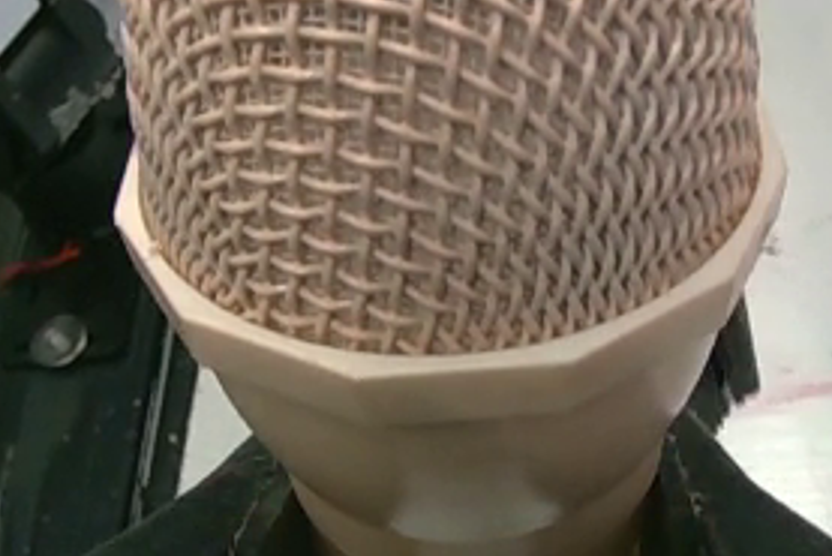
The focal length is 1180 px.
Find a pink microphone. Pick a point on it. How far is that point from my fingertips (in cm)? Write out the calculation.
Where the fingertips would meet: pixel (494, 412), depth ≈ 14.9 cm
Pink microphone: pixel (452, 196), depth ≈ 7.0 cm
Ahead = object depth - fingertip depth = 7.0 - 14.9 = -7.9 cm
Right of the fingertips ≈ 0.1 cm
Down from the fingertips ≈ -2.3 cm
Distance = √(ahead² + right² + down²) = √((-7.9)² + 0.1² + (-2.3)²) = 8.2 cm
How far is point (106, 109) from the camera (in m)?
0.628
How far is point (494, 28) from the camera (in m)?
0.065
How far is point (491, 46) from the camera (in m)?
0.065
